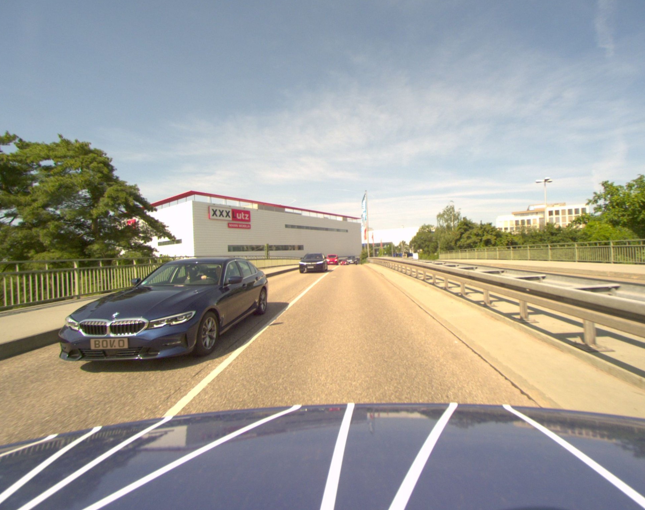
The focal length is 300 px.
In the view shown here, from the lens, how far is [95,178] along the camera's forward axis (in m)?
16.9

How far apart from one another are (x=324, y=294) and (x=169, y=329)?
24.7ft

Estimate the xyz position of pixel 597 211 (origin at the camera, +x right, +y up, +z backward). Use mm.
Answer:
(19136, 2961, -19173)

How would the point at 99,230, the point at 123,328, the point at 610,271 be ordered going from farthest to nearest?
the point at 99,230, the point at 610,271, the point at 123,328

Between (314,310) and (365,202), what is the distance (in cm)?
4050

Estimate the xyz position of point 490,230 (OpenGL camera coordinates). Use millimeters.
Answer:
(20200, 2919, -34178)

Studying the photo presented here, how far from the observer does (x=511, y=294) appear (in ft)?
13.3

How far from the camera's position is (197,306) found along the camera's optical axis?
15.7 feet

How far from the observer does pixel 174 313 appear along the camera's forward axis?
4.48 metres

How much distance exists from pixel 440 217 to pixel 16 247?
1671 inches

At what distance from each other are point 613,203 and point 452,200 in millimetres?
25927

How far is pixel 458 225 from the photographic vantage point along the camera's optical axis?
125 feet

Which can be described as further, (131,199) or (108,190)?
(131,199)

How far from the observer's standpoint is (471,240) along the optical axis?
34886 mm

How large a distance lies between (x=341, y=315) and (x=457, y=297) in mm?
3104

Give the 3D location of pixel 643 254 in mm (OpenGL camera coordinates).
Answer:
(18916, 32, -15983)

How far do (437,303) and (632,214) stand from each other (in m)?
18.6

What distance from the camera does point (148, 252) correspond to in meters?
18.1

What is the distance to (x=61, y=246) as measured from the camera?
16.8 meters

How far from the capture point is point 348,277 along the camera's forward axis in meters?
19.0

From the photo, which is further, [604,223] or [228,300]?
[604,223]

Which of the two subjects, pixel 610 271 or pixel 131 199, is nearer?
pixel 610 271

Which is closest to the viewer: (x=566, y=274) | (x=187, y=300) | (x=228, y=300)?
(x=187, y=300)
